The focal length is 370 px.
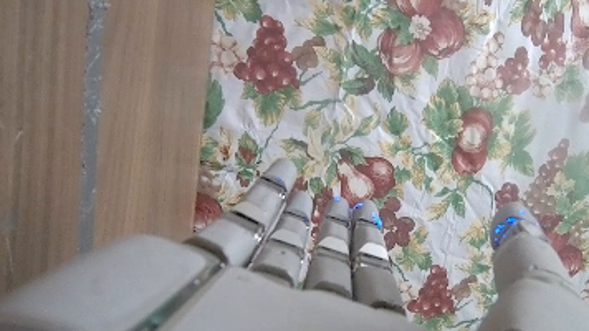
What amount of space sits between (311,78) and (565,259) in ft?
1.663

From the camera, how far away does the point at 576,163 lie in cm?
52.0

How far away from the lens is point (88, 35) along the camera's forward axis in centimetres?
27.0

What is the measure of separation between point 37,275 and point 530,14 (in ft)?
1.983

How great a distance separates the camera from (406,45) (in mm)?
516

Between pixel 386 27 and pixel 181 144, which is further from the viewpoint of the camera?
pixel 386 27

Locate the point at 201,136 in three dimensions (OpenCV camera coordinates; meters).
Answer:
(-0.114, -0.032, 0.532)

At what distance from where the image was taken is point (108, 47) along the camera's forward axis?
293 mm

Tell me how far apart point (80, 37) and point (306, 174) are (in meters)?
0.331

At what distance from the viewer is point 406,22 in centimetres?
51.2

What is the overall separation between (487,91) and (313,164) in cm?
27.8

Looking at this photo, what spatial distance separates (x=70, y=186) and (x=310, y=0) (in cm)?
36.6

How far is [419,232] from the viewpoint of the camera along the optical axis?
55.3 centimetres

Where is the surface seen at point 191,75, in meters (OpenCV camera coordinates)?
(-0.107, -0.090, 0.459)

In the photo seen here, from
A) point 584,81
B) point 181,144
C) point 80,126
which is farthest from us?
point 584,81

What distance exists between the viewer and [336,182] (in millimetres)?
549

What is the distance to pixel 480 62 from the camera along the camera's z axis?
51.0 centimetres

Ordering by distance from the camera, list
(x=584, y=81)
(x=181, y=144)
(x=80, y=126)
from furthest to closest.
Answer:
(x=584, y=81) → (x=181, y=144) → (x=80, y=126)

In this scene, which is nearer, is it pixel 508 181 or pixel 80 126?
pixel 80 126

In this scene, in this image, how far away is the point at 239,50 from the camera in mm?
534

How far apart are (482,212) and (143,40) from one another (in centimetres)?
48.6

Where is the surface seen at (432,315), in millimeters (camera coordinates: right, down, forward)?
(231, 233, 573)
